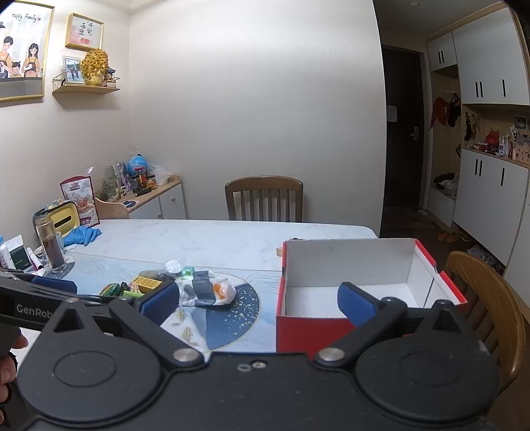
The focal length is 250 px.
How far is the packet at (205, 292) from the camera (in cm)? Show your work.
Actual span ~ 7.1 cm
Endpoints: (205, 270), (206, 305)
Span in the image = sqrt((206 - 205)**2 + (305 - 270)**2) = 35 px
Distance from the camera = focal length * actual span / span in the image = 250 * 7.1 / 35 = 50.7 cm
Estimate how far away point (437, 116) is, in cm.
222.3
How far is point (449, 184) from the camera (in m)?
2.19
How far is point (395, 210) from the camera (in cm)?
280.4
